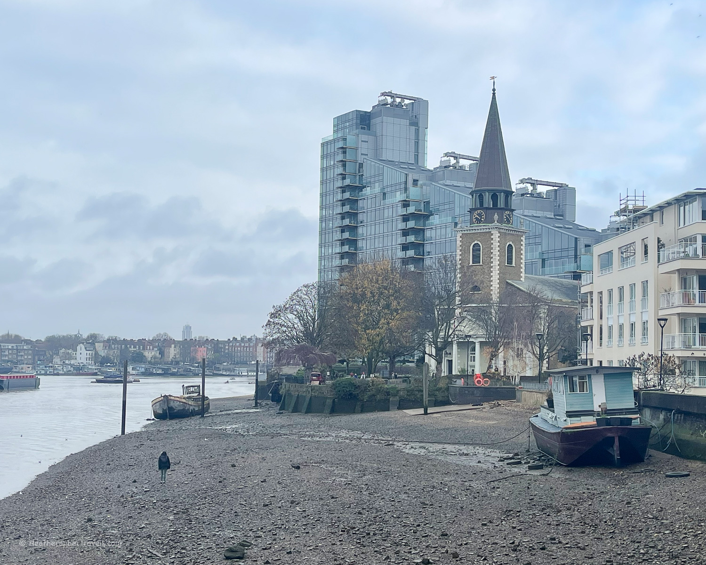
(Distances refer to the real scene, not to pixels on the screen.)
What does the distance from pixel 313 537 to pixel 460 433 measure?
915 inches

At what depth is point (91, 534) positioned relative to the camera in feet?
77.9

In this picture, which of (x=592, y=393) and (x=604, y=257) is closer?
(x=592, y=393)

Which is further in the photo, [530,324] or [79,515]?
[530,324]

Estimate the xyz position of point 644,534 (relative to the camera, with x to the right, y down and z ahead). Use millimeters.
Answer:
(6631, 5731, 19516)

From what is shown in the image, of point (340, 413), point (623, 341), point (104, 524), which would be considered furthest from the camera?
point (340, 413)

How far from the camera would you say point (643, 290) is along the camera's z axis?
50.7m

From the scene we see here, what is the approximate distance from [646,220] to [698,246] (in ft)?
32.3

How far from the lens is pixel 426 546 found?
65.1 feet

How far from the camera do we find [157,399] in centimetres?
7088

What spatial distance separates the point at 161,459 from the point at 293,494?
22.8 ft

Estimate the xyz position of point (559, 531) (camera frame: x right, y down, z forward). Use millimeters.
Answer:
(4942, 5954, 20469)

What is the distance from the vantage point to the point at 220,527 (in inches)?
916

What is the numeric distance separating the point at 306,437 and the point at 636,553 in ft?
97.6

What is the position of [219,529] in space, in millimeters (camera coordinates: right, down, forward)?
(-3570, 6618, 22922)

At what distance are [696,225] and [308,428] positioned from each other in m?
25.4

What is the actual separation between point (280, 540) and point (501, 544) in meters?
5.50

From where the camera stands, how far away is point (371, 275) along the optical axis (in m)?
78.9

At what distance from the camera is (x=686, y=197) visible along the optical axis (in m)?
48.0

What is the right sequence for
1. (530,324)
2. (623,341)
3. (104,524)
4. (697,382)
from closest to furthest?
(104,524) < (697,382) < (623,341) < (530,324)

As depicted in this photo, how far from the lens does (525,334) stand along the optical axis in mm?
76062

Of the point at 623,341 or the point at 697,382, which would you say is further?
the point at 623,341

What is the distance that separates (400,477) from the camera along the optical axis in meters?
30.0
